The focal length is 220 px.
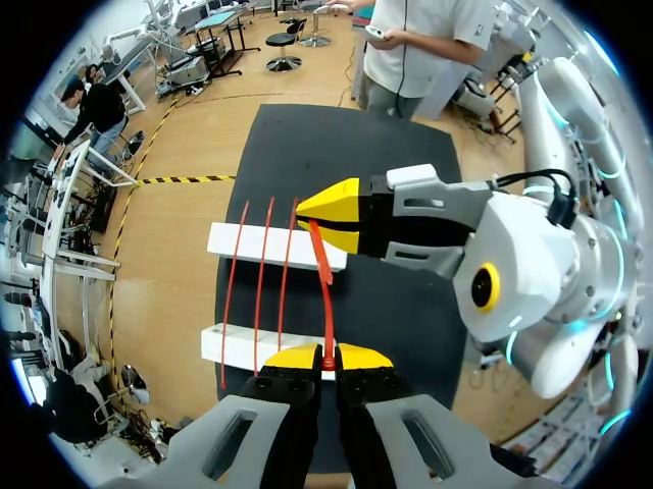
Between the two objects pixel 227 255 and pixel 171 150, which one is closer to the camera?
pixel 227 255

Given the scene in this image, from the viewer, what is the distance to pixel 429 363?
48.9 centimetres

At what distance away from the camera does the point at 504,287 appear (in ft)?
0.268

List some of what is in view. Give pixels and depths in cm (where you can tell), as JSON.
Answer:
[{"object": "red tie", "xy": [324, 290]}, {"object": "white block", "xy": [240, 347], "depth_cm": 35.8}]

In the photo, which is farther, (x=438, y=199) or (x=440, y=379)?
(x=440, y=379)

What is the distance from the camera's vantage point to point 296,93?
1.493m

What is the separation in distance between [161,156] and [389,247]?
82.41 inches

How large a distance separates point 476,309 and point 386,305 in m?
0.416

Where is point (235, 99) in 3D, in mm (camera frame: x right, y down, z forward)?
(-875, -1388, 1452)

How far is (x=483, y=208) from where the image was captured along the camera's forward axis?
11.1 centimetres

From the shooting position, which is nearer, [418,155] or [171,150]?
[418,155]

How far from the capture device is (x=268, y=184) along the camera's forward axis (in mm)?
533

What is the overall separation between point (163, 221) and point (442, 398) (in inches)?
73.51

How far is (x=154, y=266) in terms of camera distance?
117.6 centimetres

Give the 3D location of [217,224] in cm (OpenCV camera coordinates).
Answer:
(-23.0, -5.6, 39.3)

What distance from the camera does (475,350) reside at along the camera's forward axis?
1014 millimetres

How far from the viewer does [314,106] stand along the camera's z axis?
59.4 centimetres

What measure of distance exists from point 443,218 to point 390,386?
10.7 cm
